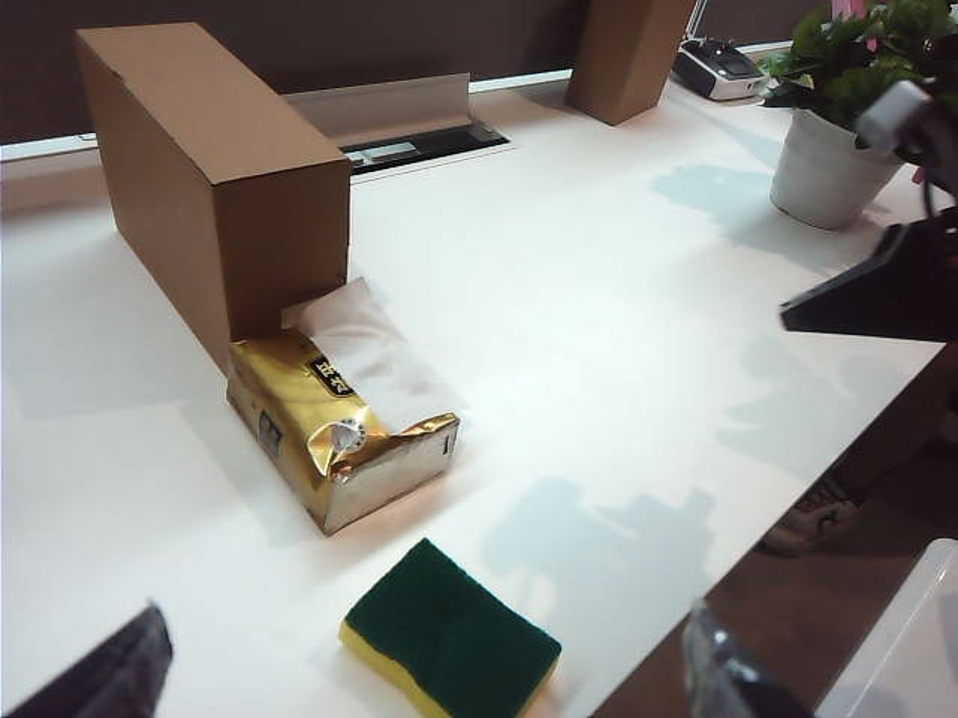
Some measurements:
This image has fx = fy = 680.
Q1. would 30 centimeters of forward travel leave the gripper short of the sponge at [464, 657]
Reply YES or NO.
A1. NO

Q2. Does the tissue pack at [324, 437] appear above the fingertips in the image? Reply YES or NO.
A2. YES

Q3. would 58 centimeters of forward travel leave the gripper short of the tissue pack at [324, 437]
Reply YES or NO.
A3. NO

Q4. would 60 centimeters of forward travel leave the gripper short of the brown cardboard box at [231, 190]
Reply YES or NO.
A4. NO

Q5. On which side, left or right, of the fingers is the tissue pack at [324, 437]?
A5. left

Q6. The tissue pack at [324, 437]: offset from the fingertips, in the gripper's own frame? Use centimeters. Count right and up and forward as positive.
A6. [-9.6, -16.3, 27.5]

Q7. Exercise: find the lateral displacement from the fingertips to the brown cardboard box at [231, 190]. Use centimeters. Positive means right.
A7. -14.4

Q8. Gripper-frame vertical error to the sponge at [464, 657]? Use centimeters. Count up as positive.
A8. -23.4

